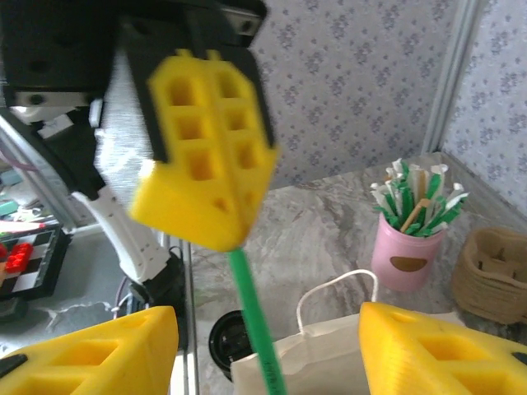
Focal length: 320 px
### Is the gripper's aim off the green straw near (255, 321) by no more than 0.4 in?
No

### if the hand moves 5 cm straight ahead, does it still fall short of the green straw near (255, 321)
No

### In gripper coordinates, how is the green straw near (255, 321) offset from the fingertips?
Left 0.2 in, down 1.0 in, forward 1.0 in

